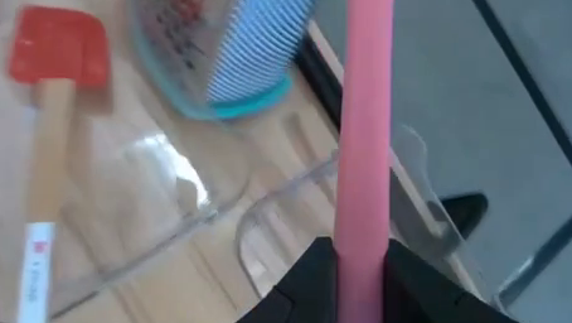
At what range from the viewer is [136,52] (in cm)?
37.8

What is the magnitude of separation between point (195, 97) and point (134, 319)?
0.597ft

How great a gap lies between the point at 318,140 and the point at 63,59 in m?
0.22

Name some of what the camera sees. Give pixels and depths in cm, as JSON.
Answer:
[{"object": "pink utensil", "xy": [363, 146], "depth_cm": 9.8}]

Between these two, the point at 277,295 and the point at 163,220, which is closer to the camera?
the point at 277,295

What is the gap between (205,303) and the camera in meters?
0.34

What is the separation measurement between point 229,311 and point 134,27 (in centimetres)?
26.1

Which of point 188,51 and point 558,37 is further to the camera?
point 558,37

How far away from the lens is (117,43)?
0.37 m

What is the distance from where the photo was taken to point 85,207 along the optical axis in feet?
1.10

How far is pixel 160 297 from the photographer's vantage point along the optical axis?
0.33 metres

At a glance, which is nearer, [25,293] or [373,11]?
[373,11]

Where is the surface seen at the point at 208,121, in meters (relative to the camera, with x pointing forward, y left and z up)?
(0.379, 0.069, 0.035)

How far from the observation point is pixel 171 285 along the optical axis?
13.32 inches

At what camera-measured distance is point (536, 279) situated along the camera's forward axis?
1.40 meters

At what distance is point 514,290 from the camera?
4.461 ft

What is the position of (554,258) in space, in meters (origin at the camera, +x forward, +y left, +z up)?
(1.447, -1.019, -0.363)

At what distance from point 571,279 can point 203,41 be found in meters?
1.72
